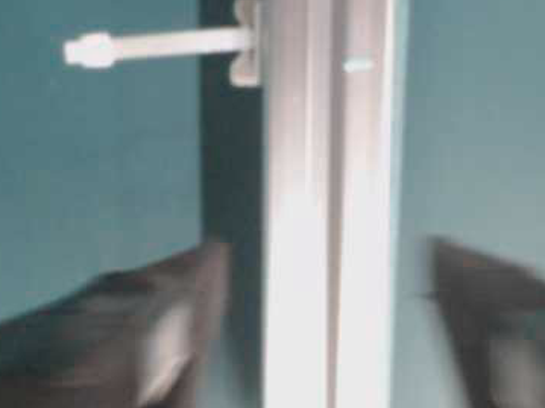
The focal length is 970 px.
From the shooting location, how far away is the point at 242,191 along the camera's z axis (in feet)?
0.907

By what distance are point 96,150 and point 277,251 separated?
0.065m

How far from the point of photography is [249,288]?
0.932 ft

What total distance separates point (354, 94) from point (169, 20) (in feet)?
0.204

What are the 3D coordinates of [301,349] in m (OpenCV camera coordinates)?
(0.008, 0.038, 0.253)

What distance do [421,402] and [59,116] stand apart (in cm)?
13.6

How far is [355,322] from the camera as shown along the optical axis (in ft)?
0.824

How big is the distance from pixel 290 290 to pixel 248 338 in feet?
0.144

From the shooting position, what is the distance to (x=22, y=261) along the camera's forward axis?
0.286m

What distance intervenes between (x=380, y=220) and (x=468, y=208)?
4.2 cm

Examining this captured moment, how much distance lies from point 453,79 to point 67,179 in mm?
113

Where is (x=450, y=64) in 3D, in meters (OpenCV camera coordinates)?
(0.049, -0.039, 0.267)

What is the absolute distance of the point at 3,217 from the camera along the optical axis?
0.283 m

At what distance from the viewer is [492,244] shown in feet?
0.915

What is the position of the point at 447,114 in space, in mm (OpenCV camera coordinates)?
(49, -25, 271)

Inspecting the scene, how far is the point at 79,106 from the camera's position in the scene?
10.80 inches

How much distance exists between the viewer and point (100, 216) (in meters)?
0.281

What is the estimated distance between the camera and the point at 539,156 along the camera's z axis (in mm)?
272
